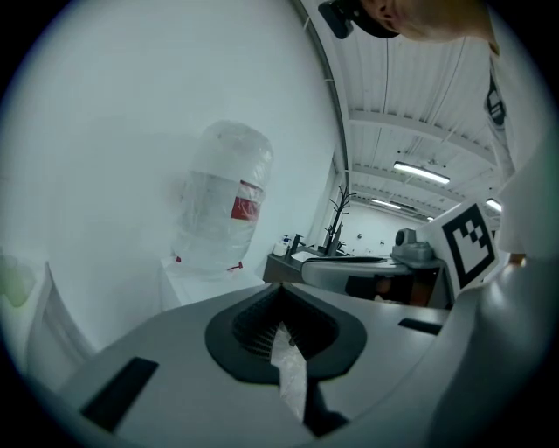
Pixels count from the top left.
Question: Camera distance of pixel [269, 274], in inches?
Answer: 41.3 in

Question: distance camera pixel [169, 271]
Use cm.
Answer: 33.1 cm

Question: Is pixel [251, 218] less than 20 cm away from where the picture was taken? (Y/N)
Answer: N

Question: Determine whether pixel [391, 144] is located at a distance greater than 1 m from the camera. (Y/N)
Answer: Y

